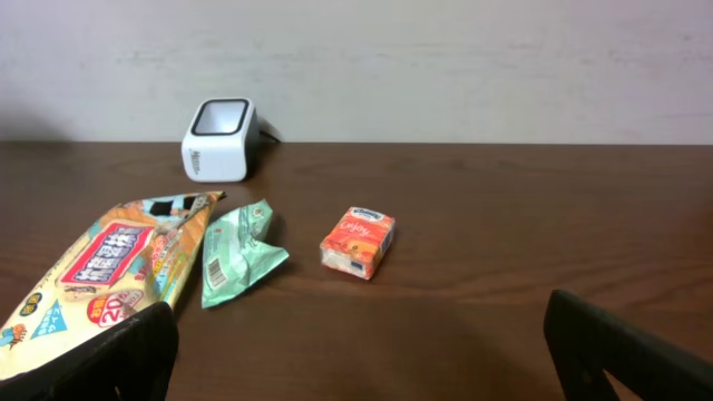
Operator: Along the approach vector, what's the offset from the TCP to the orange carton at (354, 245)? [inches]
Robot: Looks like 8.3 in.
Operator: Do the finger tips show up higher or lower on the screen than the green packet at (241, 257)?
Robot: The finger tips are lower in the photo.
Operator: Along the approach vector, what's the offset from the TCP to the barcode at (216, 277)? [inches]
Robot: Looks like 7.1 in.
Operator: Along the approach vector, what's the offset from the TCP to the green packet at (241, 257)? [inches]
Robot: Looks like 7.5 in.
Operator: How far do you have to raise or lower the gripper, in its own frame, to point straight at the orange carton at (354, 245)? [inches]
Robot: You'd move 4.1 in down.
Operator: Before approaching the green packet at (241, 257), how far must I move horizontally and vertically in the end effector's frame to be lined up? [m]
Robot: It's 0.098 m left and 0.104 m down in the gripper's frame.
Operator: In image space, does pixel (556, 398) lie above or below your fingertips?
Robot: Pixel (556, 398) appears below the fingertips in the image.
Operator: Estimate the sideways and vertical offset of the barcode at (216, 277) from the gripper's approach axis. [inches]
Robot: In gripper coordinates, pointing the fingers straight at the barcode at (216, 277) calls for a shift of 4.7 in left and 4.7 in down.
